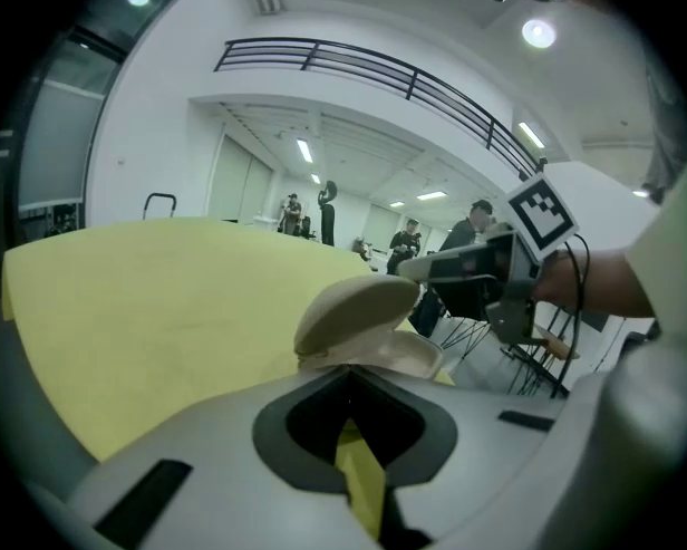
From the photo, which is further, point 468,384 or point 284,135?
point 284,135

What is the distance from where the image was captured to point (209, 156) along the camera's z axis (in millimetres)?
2418

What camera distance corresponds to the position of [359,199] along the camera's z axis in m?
5.507

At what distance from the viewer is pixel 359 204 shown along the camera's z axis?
18.255 feet

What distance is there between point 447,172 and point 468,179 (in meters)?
0.422

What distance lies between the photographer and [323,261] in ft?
1.977

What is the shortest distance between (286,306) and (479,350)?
272.1 cm

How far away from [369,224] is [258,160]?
423.2 cm

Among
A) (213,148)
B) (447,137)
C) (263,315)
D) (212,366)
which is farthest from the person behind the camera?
(213,148)

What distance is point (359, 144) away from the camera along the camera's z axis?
290.2 centimetres

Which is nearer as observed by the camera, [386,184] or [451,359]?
[451,359]

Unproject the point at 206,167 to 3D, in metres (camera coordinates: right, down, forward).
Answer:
(-2.694, -2.140, 2.491)

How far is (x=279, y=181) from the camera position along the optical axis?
5419 millimetres

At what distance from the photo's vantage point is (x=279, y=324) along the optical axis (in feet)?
0.702

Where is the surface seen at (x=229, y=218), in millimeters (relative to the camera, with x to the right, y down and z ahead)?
(-3134, -1583, 4024)

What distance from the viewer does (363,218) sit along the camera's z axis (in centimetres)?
568.4

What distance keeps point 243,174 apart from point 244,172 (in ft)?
0.244

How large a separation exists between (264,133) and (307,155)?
1.278 m

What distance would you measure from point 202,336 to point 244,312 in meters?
0.070

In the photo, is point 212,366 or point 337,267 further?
point 337,267

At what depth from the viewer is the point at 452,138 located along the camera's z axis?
67.50 inches

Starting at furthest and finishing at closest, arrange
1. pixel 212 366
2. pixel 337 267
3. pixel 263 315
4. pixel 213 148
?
pixel 213 148, pixel 337 267, pixel 263 315, pixel 212 366

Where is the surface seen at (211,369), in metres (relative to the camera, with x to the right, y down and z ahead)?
(-0.118, 0.083, 0.115)
